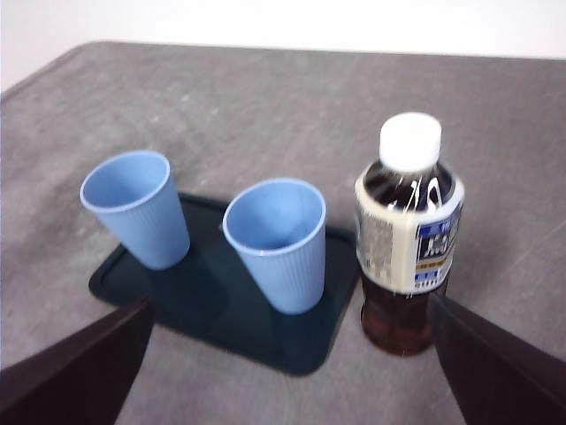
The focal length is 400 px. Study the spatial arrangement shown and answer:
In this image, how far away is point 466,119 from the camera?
1.736ft

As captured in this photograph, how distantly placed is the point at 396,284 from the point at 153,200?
0.222 metres

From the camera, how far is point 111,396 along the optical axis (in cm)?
10.0

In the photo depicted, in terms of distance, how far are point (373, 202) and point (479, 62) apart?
1.709 feet

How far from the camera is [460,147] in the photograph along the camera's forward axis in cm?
49.3

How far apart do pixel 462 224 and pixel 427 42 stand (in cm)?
37.7

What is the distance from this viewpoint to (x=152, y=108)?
2.198 ft

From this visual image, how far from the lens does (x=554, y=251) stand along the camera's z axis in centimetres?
37.7

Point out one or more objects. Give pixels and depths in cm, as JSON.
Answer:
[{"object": "tea bottle", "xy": [409, 234], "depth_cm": 21.9}]

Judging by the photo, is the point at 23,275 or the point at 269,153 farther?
the point at 269,153

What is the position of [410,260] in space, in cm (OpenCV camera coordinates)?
(7.1, 2.9, 23.5)

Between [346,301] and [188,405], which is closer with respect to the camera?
[188,405]

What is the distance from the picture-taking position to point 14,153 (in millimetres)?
633

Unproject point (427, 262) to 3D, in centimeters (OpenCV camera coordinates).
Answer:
(8.2, 3.1, 23.8)

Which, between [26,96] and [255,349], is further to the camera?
[26,96]

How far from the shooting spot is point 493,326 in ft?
0.325

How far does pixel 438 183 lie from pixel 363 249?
0.067 meters

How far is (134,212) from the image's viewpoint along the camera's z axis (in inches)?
13.81
